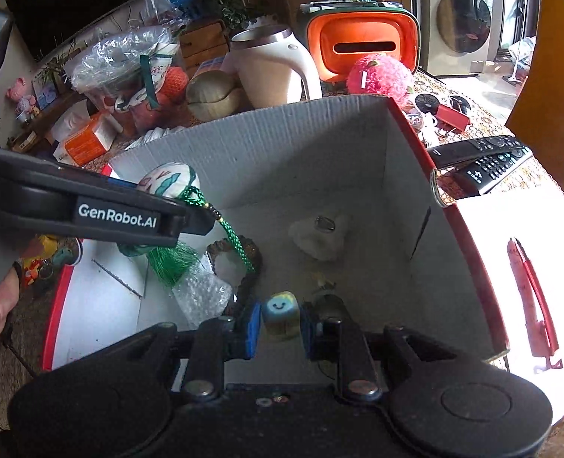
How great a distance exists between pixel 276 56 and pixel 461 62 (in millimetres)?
1755

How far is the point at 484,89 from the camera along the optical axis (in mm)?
1302

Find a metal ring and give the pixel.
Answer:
[325, 224]

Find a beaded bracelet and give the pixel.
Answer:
[250, 253]

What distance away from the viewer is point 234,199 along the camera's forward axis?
0.296 m

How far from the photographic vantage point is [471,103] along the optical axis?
0.355 metres

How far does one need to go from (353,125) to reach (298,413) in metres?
0.232

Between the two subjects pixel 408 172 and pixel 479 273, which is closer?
pixel 479 273

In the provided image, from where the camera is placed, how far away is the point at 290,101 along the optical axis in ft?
1.281

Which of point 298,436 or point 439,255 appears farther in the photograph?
point 439,255

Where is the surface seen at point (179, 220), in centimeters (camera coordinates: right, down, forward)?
(-4.8, -0.4, 12.4)

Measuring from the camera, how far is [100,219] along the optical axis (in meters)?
0.086

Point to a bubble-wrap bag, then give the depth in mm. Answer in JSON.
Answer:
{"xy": [201, 293], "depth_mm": 220}

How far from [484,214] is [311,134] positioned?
0.196m

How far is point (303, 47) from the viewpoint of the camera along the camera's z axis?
0.313 m

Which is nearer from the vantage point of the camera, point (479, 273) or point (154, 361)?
point (154, 361)

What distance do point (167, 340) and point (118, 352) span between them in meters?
0.016

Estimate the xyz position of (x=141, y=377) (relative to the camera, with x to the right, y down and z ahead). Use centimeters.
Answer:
(-3.3, 3.4, 5.2)

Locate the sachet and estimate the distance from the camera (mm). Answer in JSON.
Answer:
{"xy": [168, 182], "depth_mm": 160}

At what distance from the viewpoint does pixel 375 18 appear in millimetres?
313

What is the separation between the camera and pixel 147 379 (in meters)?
0.052

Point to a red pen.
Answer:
(542, 297)
